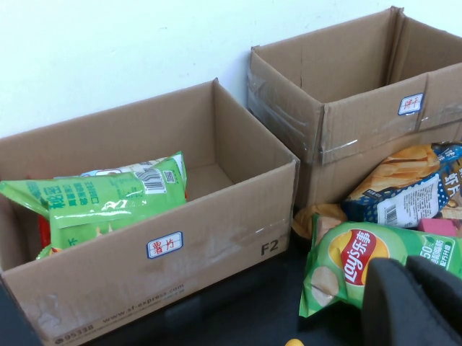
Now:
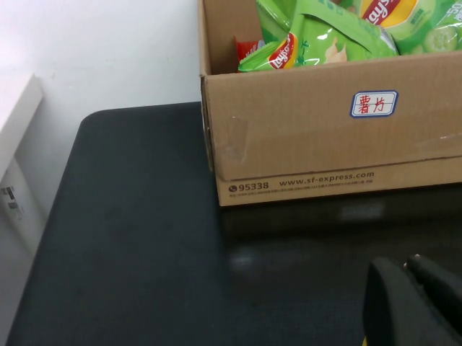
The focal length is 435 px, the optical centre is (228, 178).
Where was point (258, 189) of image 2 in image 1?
[84, 333]
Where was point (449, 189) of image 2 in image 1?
[244, 275]
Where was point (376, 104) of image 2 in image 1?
[167, 244]
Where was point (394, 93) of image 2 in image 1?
[179, 233]
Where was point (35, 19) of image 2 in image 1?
out of view
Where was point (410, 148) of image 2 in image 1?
[205, 260]
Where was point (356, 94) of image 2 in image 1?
[148, 243]
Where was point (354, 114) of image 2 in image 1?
[151, 256]
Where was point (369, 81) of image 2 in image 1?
[155, 231]
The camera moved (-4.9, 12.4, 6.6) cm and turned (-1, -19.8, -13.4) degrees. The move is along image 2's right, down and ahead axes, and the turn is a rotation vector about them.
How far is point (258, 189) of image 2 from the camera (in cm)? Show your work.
Match in image 1: (84, 333)
Lens distortion: small
Without the rotation = (84, 333) rotated by (1, 19.8, 13.4) degrees = (210, 297)
Parallax in y = 297 - 189 = 108 px
Pixels from centre = 297 - 178 = 119 px
Depth = (focal length * move down - pixels from centre * move ahead) / parallax = (435 * 12.4 - 119 * 6.6) / 108 = (5394 - 785.4) / 108 = 4608.6 / 108 = 42.7 cm
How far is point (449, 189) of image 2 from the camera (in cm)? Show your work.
Match in image 1: (244, 275)
Lens distortion: small
Without the rotation = (244, 275) rotated by (1, 19.8, 13.4) degrees = (376, 293)
Parallax in y = 293 - 189 = 104 px
Pixels from centre = 293 - 178 = 115 px
Depth = (focal length * move down - pixels from centre * move ahead) / parallax = (435 * 12.4 - 115 * 6.6) / 104 = (5394 - 759) / 104 = 4635 / 104 = 44.6 cm
